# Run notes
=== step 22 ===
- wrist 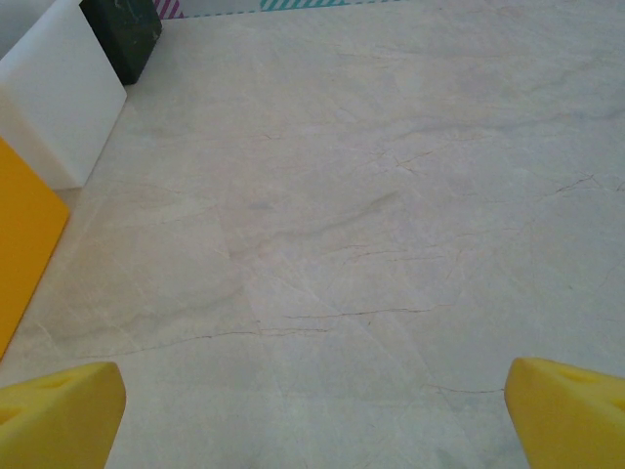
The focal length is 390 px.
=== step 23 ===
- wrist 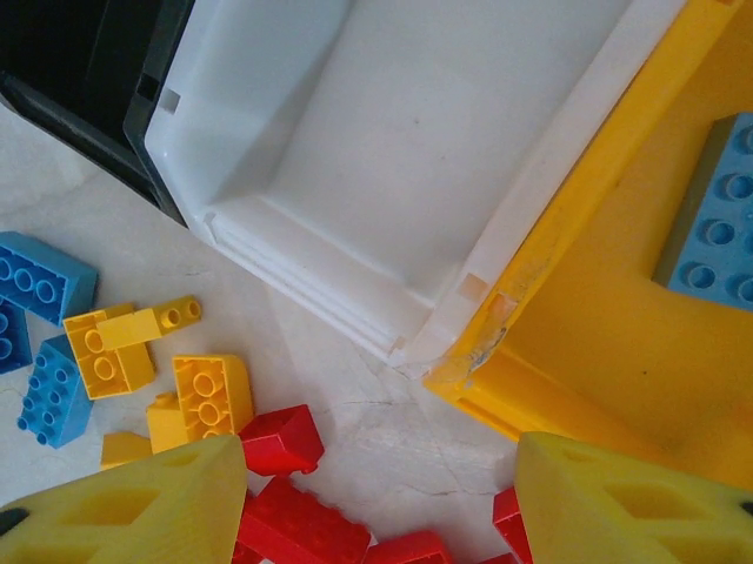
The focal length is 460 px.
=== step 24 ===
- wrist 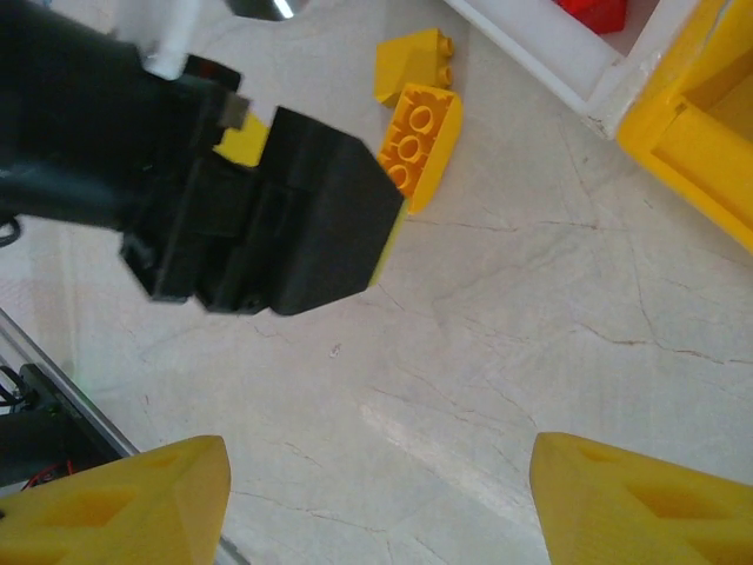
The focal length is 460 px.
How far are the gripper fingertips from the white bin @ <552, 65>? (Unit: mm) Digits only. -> 178
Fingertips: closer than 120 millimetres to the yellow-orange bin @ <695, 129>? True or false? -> false
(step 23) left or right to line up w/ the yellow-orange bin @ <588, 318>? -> right
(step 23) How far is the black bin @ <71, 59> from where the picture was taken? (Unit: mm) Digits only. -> 235
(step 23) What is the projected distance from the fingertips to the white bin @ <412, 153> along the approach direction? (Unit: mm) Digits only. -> 141
